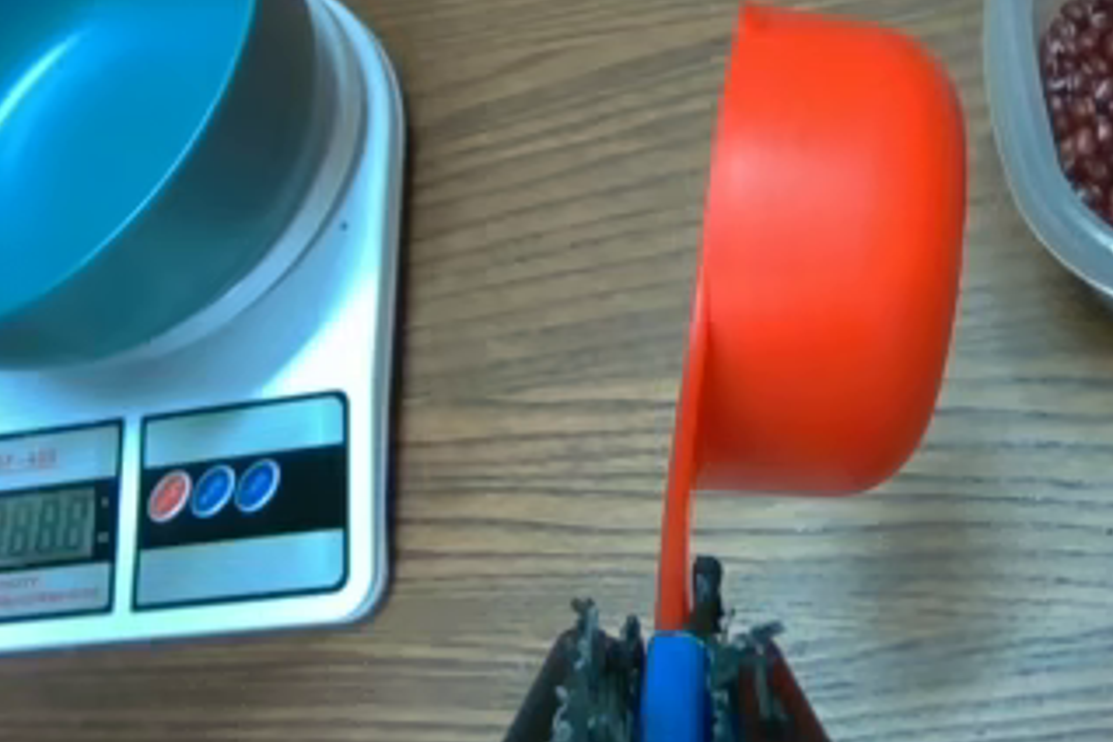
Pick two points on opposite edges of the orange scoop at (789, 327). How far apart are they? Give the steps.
Physical span ≈ 2.9 cm
Endpoints: (694, 314), (947, 349)
Span in pixels = √((947 − 694)² + (349 − 314)²) = 255 px
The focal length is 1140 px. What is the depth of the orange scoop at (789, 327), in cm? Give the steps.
Distance from the camera = focal length × physical span / span in pixels = 1140 × 2.9 / 255 = 13.0 cm
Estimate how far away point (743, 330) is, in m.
0.121
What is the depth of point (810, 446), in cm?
12.9
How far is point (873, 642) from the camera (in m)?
0.283
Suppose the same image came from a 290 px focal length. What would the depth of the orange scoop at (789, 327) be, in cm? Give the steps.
Distance from the camera = focal length × physical span / span in pixels = 290 × 2.9 / 255 = 3.3 cm
